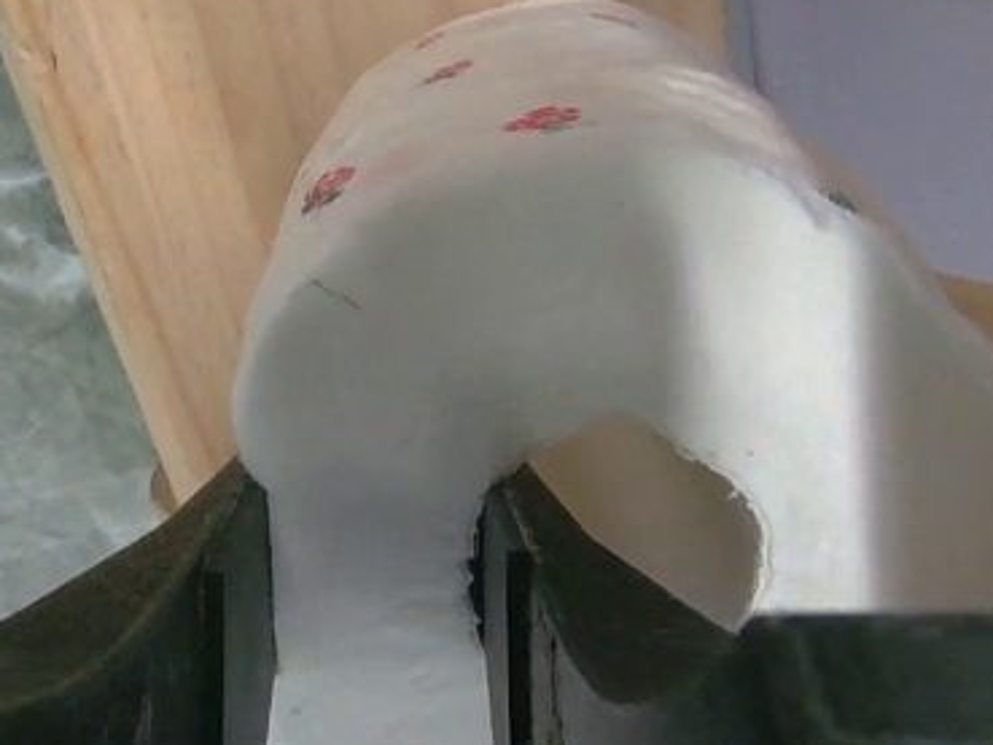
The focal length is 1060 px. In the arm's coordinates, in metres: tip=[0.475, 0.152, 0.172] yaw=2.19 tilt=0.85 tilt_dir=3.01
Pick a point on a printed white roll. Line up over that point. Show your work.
Printed white roll: pixel (561, 238)
Where the gripper would land: (407, 464)
Offset right in the image ≈ 0.004 m
Offset up in the image ≈ 0.037 m
Image right, in the arm's axes = (cos(yaw), sin(yaw)) = (cos(2.19), sin(2.19)) = (-0.580, 0.814)
Image up, in the arm's axes = (-sin(yaw), cos(yaw)) = (-0.814, -0.580)
Move = offset right × image right + offset up × image up = 0.004 × (-0.580, 0.814) + 0.037 × (-0.814, -0.580) = (-0.032, -0.018) m
Goal = tip + move = (0.475, 0.152) + (-0.032, -0.018) = (0.443, 0.134) m
Length of the move = √((-0.032)² + (-0.018)²) = 0.037 m
Lined up before the move (within 0.02 m)? 0.037 ≥ 0.02, so no
